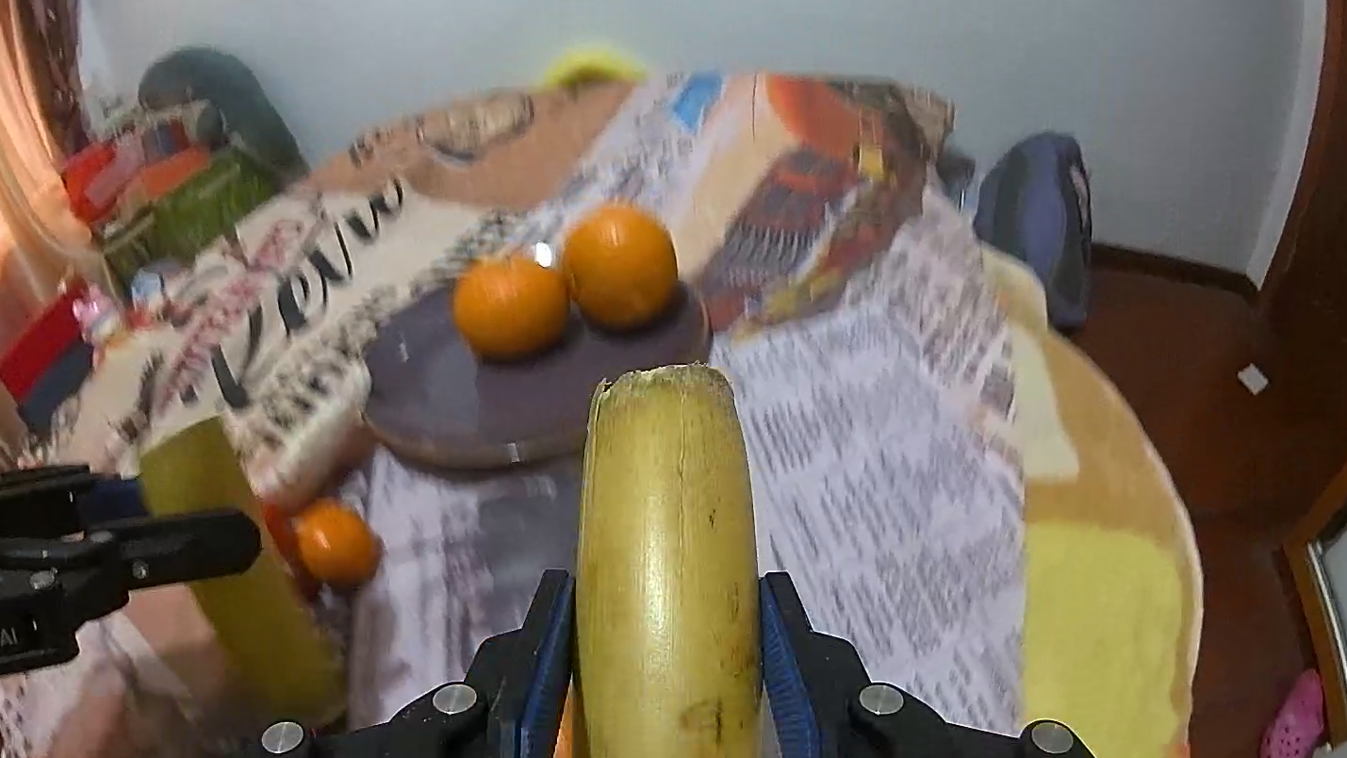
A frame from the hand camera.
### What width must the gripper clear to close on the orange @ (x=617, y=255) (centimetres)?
6.0 cm

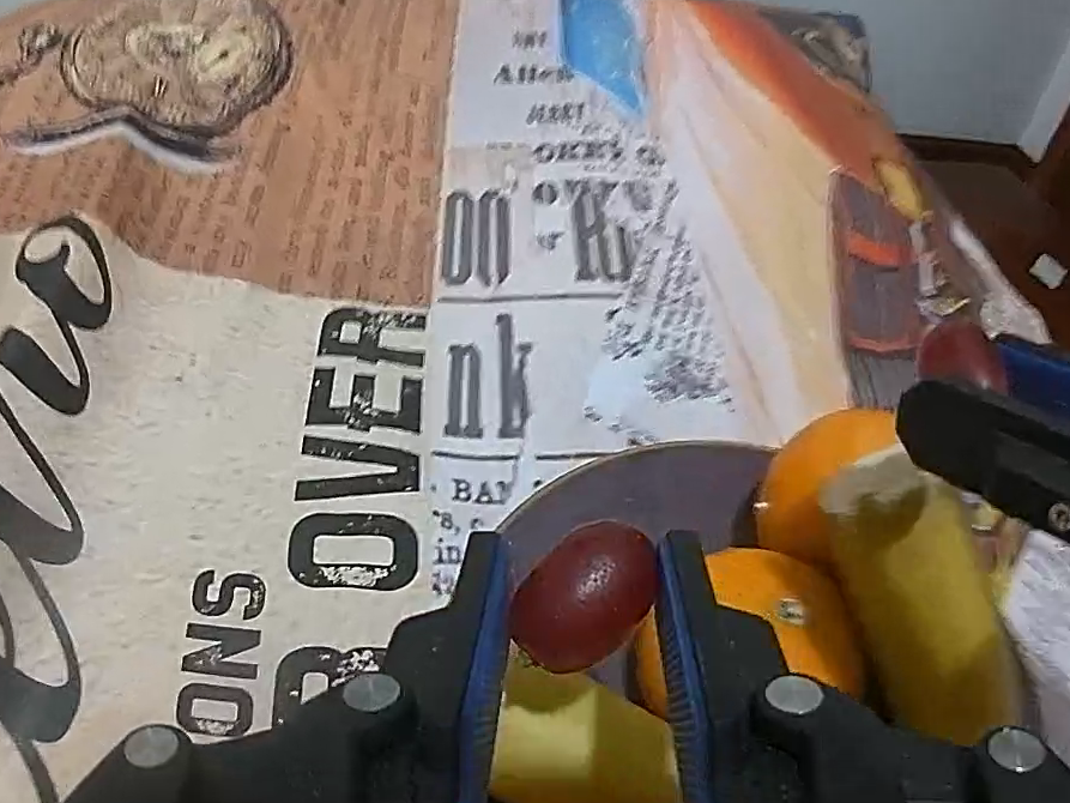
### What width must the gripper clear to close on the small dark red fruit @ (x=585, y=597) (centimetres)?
1.9 cm

